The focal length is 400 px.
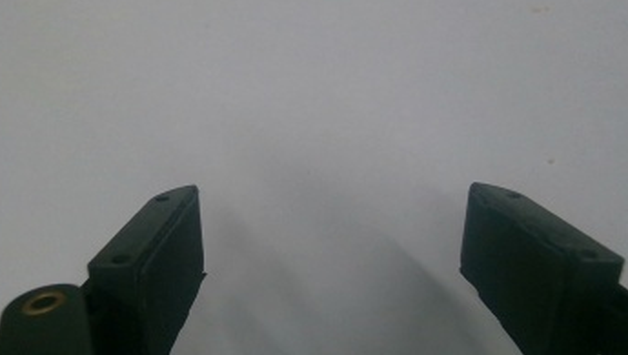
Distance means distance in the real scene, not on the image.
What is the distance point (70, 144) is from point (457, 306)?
140mm

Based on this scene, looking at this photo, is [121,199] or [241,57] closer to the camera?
[121,199]

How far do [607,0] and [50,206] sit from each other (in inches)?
9.69

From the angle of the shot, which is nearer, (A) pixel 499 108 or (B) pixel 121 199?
(B) pixel 121 199

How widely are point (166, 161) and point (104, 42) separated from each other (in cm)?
7.1

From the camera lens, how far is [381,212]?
0.128m

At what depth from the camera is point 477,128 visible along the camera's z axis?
14.6cm

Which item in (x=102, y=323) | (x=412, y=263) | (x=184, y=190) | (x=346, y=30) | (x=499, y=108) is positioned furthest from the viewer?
(x=346, y=30)

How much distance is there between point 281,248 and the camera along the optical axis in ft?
0.397

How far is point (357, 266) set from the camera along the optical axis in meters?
0.119

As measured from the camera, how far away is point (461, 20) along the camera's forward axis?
17.7 cm

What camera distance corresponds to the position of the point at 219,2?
181mm

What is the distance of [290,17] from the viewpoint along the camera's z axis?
0.578 feet

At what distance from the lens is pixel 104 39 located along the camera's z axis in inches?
6.59

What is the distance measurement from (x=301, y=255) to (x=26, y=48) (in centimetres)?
14.9

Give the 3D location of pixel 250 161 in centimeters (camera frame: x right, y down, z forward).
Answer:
(-2.2, -0.6, 13.7)

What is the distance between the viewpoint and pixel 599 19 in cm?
17.9

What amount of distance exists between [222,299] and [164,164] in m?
0.052

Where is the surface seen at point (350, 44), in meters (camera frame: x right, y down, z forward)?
(0.015, -0.056, 0.168)

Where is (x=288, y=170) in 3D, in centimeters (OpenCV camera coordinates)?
(-0.9, -0.2, 13.5)

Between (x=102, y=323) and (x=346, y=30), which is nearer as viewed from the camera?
(x=102, y=323)

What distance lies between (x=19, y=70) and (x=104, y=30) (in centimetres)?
3.8

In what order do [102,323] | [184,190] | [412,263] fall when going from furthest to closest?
[412,263] > [184,190] > [102,323]
